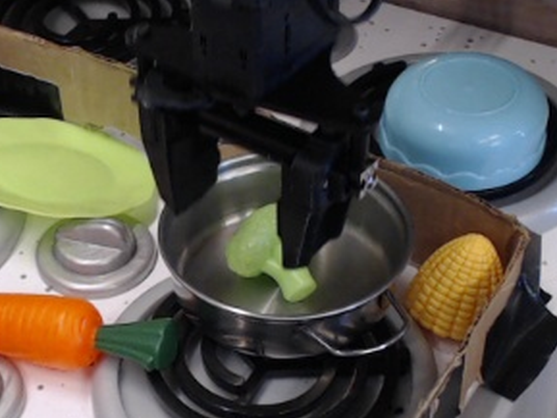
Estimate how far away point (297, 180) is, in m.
0.38
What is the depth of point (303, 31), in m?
0.38
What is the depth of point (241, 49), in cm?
36.9
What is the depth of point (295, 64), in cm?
38.6
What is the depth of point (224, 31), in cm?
37.0
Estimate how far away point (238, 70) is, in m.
0.38
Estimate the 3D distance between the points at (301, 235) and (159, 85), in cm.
7.4
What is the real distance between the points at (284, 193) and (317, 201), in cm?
1.2
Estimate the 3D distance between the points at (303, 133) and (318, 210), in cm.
2.7
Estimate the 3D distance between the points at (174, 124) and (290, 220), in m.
0.06
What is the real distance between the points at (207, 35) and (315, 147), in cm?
5.0
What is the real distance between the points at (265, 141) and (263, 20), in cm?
4.9
